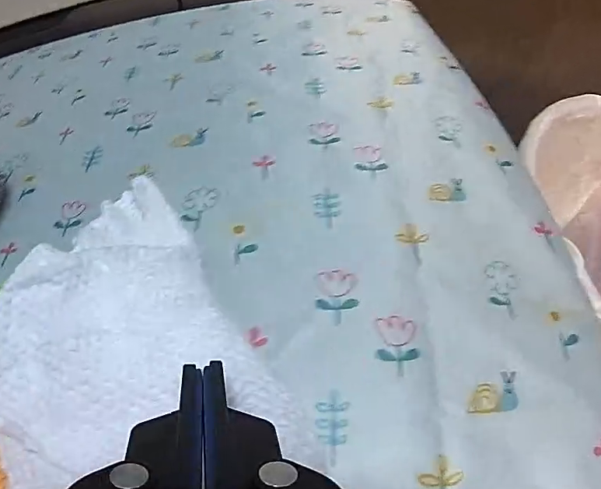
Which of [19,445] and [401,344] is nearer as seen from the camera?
[19,445]

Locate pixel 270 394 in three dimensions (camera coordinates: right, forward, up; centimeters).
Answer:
(-0.8, 14.6, -4.7)

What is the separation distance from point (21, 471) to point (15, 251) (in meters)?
0.124

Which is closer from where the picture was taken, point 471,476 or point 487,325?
point 471,476

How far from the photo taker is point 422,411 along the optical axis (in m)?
0.149

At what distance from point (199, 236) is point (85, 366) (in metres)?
0.083

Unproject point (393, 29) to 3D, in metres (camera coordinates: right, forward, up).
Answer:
(0.074, 0.327, 0.156)

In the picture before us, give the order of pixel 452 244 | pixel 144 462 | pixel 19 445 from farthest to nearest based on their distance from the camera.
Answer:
1. pixel 452 244
2. pixel 19 445
3. pixel 144 462

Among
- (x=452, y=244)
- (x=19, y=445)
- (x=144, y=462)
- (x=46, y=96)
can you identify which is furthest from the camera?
(x=46, y=96)

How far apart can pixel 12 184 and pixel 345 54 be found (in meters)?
0.226

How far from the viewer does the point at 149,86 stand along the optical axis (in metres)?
0.297

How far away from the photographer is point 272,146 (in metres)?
0.242

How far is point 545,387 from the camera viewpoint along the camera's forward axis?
0.493ft

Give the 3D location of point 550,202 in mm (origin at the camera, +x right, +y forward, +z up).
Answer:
(201, 346, 34)

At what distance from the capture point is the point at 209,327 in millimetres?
153

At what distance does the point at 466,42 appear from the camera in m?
0.457

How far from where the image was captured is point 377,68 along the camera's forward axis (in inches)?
11.36

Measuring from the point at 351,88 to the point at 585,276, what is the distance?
0.166 m

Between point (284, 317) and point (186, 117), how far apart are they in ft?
0.478

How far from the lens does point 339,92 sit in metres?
0.272

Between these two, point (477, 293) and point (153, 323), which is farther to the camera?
point (477, 293)

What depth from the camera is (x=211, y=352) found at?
0.479 feet

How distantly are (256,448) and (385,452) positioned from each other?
65mm
